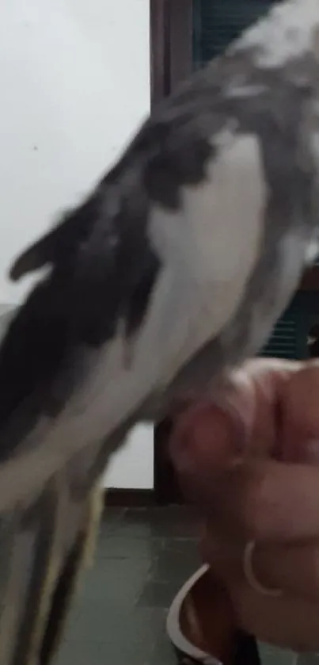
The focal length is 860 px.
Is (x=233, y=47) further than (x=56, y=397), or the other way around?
(x=233, y=47)

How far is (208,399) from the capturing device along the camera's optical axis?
0.95ft

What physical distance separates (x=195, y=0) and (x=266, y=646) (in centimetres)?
90

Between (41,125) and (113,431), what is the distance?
1.10 m

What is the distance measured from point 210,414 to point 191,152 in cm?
12

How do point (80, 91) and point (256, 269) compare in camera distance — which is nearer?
point (256, 269)

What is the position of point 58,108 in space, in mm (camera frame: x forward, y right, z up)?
(1238, -146, 322)

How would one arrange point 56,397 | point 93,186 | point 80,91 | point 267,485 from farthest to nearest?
point 80,91
point 267,485
point 93,186
point 56,397

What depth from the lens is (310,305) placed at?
4.14 feet

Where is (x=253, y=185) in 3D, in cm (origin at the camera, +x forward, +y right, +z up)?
(21, 2, 4)

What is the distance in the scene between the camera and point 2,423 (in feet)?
0.67

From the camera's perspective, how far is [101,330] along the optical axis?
204 millimetres

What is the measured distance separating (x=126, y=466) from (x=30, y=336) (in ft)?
3.67

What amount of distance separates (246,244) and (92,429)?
59 millimetres

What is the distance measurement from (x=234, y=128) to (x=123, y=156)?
0.11 feet

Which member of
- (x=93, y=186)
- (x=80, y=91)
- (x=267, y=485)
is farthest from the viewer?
(x=80, y=91)

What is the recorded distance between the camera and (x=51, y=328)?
8.0 inches

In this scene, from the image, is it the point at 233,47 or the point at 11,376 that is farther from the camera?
the point at 233,47

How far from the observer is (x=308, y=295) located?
124cm

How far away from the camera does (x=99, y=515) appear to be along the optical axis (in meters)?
0.23

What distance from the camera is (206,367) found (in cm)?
24

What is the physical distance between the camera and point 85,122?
4.07 ft

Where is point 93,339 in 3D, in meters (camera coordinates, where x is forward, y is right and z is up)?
(0.20, -0.02, 0.00)
